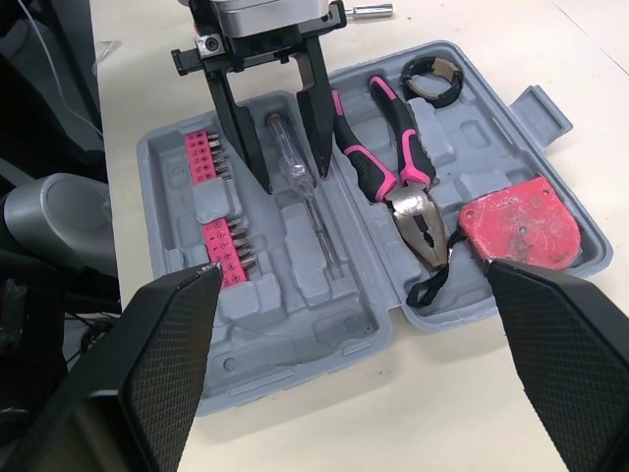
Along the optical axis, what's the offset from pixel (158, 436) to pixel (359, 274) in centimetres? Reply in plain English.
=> Relative to the camera, pixel (359, 274) is deeper than pixel (158, 436) by 15.2 cm.
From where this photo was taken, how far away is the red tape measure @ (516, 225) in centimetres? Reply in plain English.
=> The distance between the lens and the red tape measure @ (516, 225) is 21.5 cm.
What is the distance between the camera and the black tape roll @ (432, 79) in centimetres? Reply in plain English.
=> Relative to the camera, the black tape roll @ (432, 79) sits at a depth of 28.9 cm.
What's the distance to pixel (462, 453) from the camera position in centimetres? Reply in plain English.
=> The distance between the lens and pixel (462, 453) is 18.6 cm.
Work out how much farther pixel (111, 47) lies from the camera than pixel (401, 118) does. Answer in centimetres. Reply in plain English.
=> With pixel (401, 118) set to zero depth, pixel (111, 47) sits at 10.5 cm.
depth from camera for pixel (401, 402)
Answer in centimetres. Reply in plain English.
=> The scene depth at pixel (401, 402) is 19.8 cm.
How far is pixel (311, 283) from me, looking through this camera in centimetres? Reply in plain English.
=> Along the camera's viewing axis, pixel (311, 283) is 22.1 cm out.
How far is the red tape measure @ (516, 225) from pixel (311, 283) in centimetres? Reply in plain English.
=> The vector from the red tape measure @ (516, 225) to pixel (311, 283) has a length of 12.0 cm.
